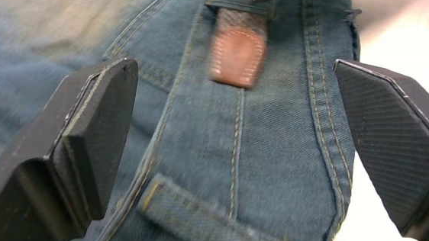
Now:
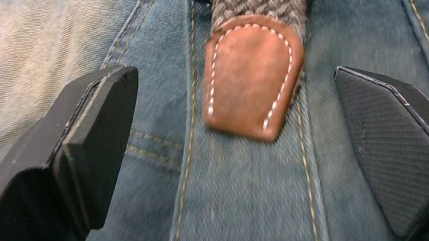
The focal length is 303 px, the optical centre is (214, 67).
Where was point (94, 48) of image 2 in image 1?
[127, 12]
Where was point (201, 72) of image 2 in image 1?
[192, 45]
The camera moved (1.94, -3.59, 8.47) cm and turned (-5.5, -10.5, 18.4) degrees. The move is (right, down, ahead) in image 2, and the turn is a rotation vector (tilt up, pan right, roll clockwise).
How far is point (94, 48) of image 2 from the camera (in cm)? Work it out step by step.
Same point in image 1: (127, 12)
Lens distortion: small
With the camera's turn undone = (127, 12) rotated by (5.5, 10.5, -18.4) degrees = (166, 6)
Shift in x = 166 - 94 = 72 px
Pixels from centre = 166 - 214 = -48 px
Depth = (focal length * move right - pixels from centre * move ahead) / shift = (303 * 1.94 - (-48) * 8.47) / 72 = (587.82 - (-406.56)) / 72 = 994.38 / 72 = 13.8 cm
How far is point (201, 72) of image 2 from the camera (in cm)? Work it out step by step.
Same point in image 1: (192, 45)
Lens distortion: small
With the camera's turn undone = (192, 45) rotated by (5.5, 10.5, -18.4) degrees = (236, 15)
Shift in y = 15 - 72 = -57 px
Pixels from centre = 15 - 67 = -52 px
Depth = (focal length * move down - pixels from centre * move ahead) / shift = (303 * (-3.59) - (-52) * 8.47) / (-57) = (-1087.77 - (-440.44)) / (-57) = -647.33 / (-57) = 11.4 cm
